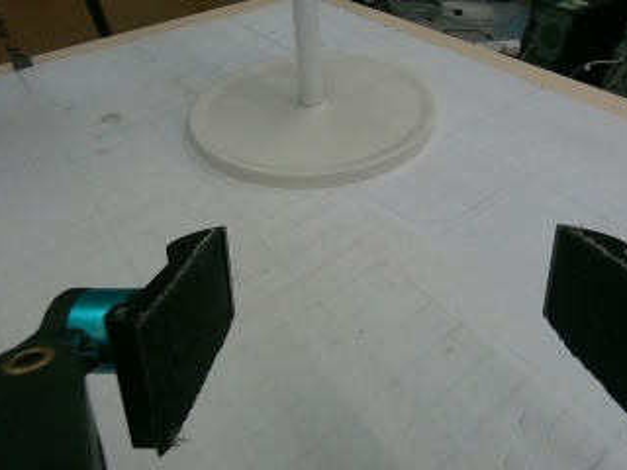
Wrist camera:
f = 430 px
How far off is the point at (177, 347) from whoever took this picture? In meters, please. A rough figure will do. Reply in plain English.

The point at (177, 347) has a depth from the camera of 0.07 meters.

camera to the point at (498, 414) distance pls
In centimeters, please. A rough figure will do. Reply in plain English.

The distance between the lens and the point at (498, 414) is 18 centimeters.

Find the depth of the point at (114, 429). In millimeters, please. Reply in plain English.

From the lens, the point at (114, 429) is about 192 millimeters away.

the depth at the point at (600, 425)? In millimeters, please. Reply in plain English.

Looking through the camera, the point at (600, 425) is about 170 millimeters away.

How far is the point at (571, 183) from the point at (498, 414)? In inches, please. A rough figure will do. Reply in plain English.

Going straight from the point at (571, 183) to the point at (498, 414) covers 7 inches.

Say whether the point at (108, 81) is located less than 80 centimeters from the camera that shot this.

Yes

